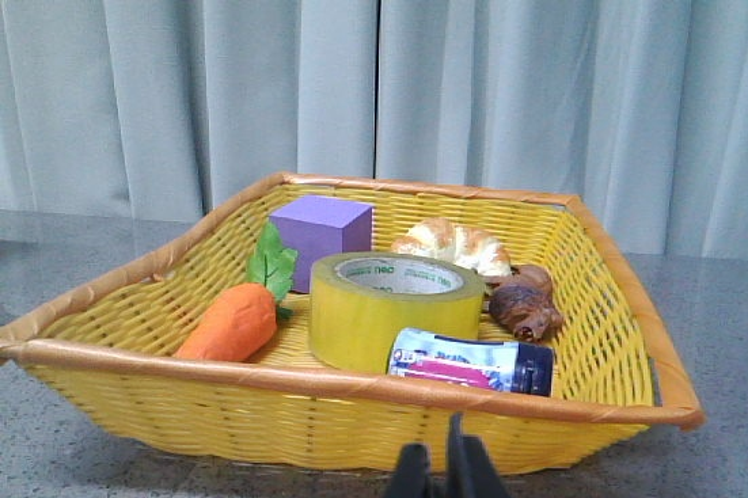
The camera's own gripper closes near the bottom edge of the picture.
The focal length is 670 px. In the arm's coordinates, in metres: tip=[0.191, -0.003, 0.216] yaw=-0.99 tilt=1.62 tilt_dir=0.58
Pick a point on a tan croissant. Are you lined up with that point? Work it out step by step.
Tan croissant: pixel (451, 244)
Going straight down, the gripper lands: below the picture
Offset right in the picture ≈ 0.012 m
Offset up in the picture ≈ 0.405 m
Picture right, in the arm's axes = (cos(yaw), sin(yaw)) = (cos(-0.99), sin(-0.99)) = (0.549, -0.836)
Picture up, in the arm's axes = (-sin(yaw), cos(yaw)) = (0.836, 0.549)
Move = offset right · picture right + offset up · picture up = 0.012 · (0.549, -0.836) + 0.405 · (0.836, 0.549) = (0.345, 0.212) m
Goal = tip + move = (0.191, -0.003) + (0.345, 0.212) = (0.536, 0.209) m
Distance to move = √(0.345² + 0.212²) = 0.405 m
Lined up (within 0.02 m)? 0.405 ≥ 0.02, so no
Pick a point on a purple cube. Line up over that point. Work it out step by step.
Purple cube: pixel (321, 221)
Going straight down, the gripper lands: below the picture
Offset right in the picture ≈ -0.084 m
Offset up in the picture ≈ 0.385 m
Picture right, in the arm's axes = (cos(yaw), sin(yaw)) = (cos(-0.99), sin(-0.99)) = (0.549, -0.836)
Picture up, in the arm's axes = (-sin(yaw), cos(yaw)) = (0.836, 0.549)
Move = offset right · picture right + offset up · picture up = -0.084 · (0.549, -0.836) + 0.385 · (0.836, 0.549) = (0.276, 0.282) m
Goal = tip + move = (0.191, -0.003) + (0.276, 0.282) = (0.467, 0.279) m
Distance to move = √(0.276² + 0.282²) = 0.395 m
Already lined up (within 0.02 m)? 0.395 ≥ 0.02, so no
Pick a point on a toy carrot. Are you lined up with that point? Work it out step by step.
Toy carrot: pixel (232, 320)
Going straight down, the gripper lands: below the picture
Offset right in the picture ≈ -0.117 m
Offset up in the picture ≈ 0.266 m
Picture right, in the arm's axes = (cos(yaw), sin(yaw)) = (cos(-0.99), sin(-0.99)) = (0.549, -0.836)
Picture up, in the arm's axes = (-sin(yaw), cos(yaw)) = (0.836, 0.549)
Move = offset right · picture right + offset up · picture up = -0.117 · (0.549, -0.836) + 0.266 · (0.836, 0.549) = (0.158, 0.244) m
Goal = tip + move = (0.191, -0.003) + (0.158, 0.244) = (0.349, 0.241) m
Distance to move = √(0.158² + 0.244²) = 0.291 m
Lined up (within 0.02 m)? 0.291 ≥ 0.02, so no
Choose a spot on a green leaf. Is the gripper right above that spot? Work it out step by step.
Green leaf: pixel (273, 262)
Going straight down, the gripper lands: below the picture
Offset right in the picture ≈ -0.112 m
Offset up in the picture ≈ 0.349 m
Picture right, in the arm's axes = (cos(yaw), sin(yaw)) = (cos(-0.99), sin(-0.99)) = (0.549, -0.836)
Picture up, in the arm's axes = (-sin(yaw), cos(yaw)) = (0.836, 0.549)
Move = offset right · picture right + offset up · picture up = -0.112 · (0.549, -0.836) + 0.349 · (0.836, 0.549) = (0.230, 0.285) m
Goal = tip + move = (0.191, -0.003) + (0.230, 0.285) = (0.421, 0.282) m
Distance to move = √(0.230² + 0.285²) = 0.366 m
Lined up (within 0.02 m)? 0.366 ≥ 0.02, so no
